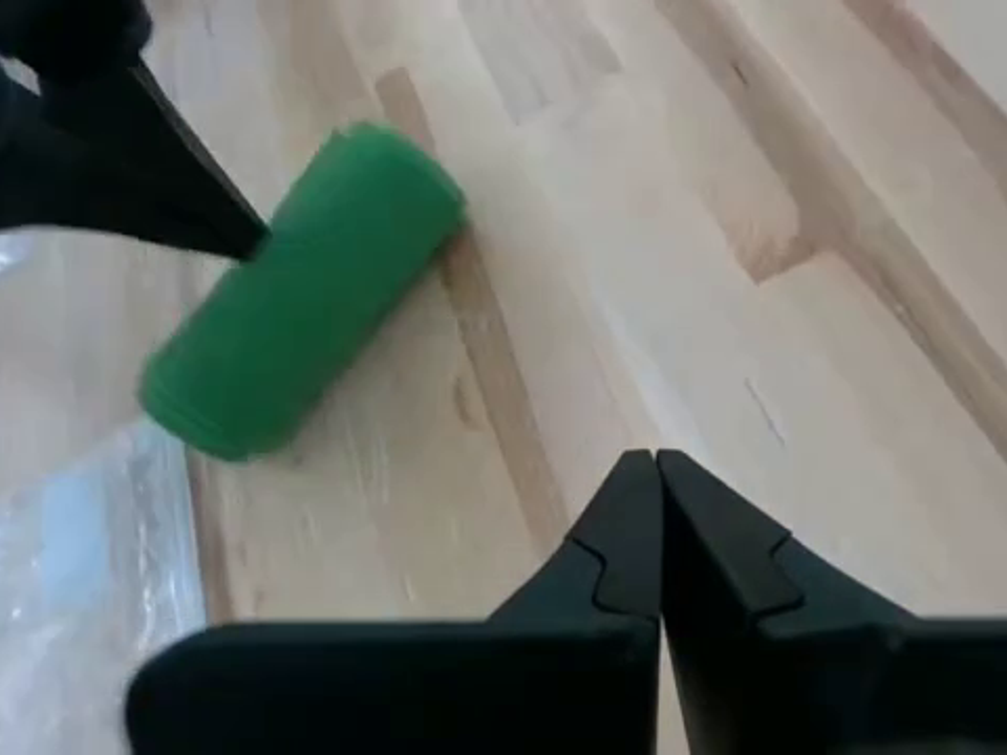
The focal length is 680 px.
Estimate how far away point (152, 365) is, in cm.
19.3
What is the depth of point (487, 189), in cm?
23.8
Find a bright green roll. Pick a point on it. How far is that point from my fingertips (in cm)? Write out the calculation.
Where the fingertips would meet: at (656, 492), depth ≈ 10.9 cm
Bright green roll: at (240, 376), depth ≈ 19.2 cm
Ahead = object depth - fingertip depth = 19.2 - 10.9 = 8.3 cm
Right of the fingertips ≈ -11.0 cm
Down from the fingertips ≈ -1.9 cm
Distance = √(ahead² + right² + down²) = √(8.3² + (-11.0)² + (-1.9)²) = 13.9 cm
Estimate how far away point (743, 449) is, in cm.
18.2
